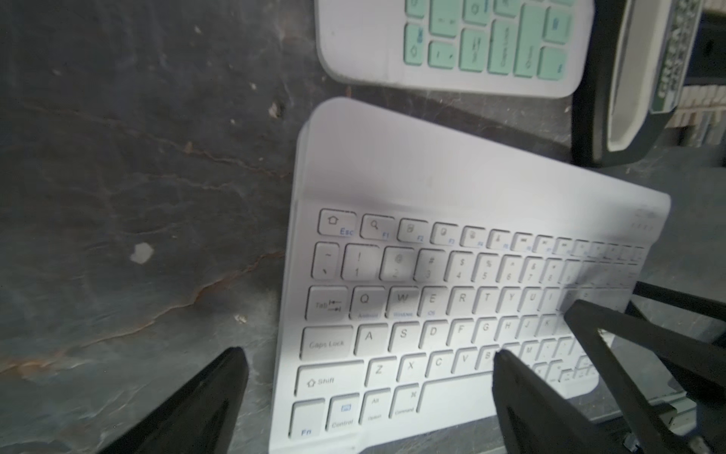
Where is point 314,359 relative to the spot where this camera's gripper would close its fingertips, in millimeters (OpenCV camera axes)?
(-22, 5, 13)

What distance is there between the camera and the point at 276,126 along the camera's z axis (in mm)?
103

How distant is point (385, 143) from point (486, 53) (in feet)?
0.265

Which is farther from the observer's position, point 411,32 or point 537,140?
point 537,140

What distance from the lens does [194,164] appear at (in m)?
0.097

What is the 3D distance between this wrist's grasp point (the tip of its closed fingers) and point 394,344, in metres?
0.029

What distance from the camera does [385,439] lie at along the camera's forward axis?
0.437 ft

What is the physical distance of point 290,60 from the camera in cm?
9.9

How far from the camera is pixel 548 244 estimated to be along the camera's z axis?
140mm

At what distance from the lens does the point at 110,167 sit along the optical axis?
0.088m

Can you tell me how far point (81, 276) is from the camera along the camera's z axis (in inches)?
3.66

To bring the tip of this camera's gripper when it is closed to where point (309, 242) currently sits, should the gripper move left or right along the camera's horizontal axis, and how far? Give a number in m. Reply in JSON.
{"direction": "left", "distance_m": 0.021}

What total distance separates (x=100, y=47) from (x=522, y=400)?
0.168m

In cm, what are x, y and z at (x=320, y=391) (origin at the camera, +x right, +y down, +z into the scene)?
(-2.0, 7.2, 11.3)

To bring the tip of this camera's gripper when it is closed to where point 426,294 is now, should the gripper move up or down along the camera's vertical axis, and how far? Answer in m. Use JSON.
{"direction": "up", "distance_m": 0.018}

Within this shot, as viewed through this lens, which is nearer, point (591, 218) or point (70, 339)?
point (70, 339)

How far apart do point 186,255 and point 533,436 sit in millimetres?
134

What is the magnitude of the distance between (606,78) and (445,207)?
127mm

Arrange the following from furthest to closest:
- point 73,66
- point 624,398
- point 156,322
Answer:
point 624,398 → point 156,322 → point 73,66

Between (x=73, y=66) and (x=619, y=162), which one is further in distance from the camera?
(x=619, y=162)

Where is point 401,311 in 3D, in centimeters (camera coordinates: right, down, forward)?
(1.6, 3.9, 11.7)

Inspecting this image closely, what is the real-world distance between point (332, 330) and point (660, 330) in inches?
6.40

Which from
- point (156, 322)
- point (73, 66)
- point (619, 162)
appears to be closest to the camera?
point (73, 66)

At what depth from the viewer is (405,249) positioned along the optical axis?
0.359 feet

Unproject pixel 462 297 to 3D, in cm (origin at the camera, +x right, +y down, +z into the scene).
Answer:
(4.8, 3.6, 12.8)

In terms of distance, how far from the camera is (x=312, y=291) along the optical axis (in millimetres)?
100

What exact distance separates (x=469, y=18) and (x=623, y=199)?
0.137 m
